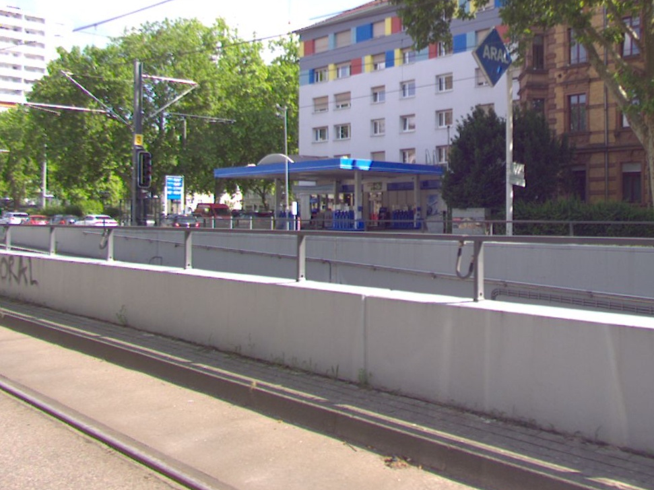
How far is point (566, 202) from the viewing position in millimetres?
27530

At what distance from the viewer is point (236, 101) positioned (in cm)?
7518

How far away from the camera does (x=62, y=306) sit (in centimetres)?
1002

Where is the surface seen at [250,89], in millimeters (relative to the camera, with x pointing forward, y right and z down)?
(71127, -7735, -15678)

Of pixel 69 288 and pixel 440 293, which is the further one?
pixel 440 293

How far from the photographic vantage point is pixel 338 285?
1781 centimetres

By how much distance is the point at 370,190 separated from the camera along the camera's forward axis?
194ft

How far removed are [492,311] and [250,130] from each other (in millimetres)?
61753

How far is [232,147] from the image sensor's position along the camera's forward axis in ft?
236

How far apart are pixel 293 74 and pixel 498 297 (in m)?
63.8

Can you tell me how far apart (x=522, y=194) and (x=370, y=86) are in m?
31.5

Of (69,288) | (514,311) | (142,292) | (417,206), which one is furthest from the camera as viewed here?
(417,206)

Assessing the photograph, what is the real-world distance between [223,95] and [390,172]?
28.3m

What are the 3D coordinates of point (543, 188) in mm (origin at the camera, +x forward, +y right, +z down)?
(29323, 9780, -2445)

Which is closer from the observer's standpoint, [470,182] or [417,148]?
[470,182]

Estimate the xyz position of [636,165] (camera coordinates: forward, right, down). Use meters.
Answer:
(31.13, 15.28, -3.79)

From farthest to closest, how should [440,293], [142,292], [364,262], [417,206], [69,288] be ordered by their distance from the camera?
[417,206] → [364,262] → [440,293] → [69,288] → [142,292]

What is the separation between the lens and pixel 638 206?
83.8 ft

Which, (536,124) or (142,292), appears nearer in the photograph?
(142,292)

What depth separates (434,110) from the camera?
174ft

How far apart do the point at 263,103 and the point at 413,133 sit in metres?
25.6

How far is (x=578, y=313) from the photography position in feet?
40.2

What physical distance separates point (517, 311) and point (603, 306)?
1.92 meters
